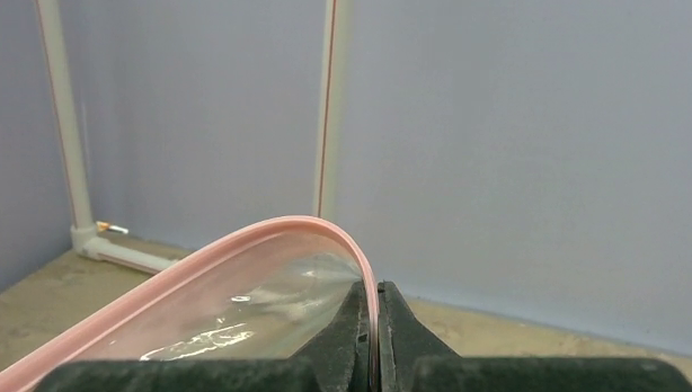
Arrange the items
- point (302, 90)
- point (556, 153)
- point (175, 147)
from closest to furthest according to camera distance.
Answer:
point (556, 153), point (302, 90), point (175, 147)

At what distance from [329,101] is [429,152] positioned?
218mm

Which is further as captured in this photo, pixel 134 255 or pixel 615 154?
pixel 134 255

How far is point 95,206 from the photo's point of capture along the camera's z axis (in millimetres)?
863

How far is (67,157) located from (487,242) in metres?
0.602

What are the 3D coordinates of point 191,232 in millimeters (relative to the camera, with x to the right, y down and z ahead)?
(-257, 61, 835)

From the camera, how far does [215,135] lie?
0.759 meters

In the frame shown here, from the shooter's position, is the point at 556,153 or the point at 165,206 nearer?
the point at 556,153

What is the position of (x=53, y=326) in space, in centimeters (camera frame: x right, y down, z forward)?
(-35.6, 15.9, 61.6)

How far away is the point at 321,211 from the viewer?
0.580 meters

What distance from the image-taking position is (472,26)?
2.020ft

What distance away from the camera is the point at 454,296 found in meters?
0.763

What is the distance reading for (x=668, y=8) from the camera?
0.552 meters

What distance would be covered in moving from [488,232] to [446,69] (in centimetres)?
24.5

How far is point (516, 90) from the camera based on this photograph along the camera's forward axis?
0.630 meters

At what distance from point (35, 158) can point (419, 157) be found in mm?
534

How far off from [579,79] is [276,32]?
40.6 centimetres

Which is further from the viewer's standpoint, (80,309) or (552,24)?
(80,309)

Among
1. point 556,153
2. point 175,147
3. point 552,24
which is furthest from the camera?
point 175,147

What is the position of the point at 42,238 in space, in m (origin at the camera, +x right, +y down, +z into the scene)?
(-0.440, 0.062, 0.738)

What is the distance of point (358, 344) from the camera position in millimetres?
89

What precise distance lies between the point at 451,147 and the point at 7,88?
22.80 inches

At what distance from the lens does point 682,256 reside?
654 millimetres
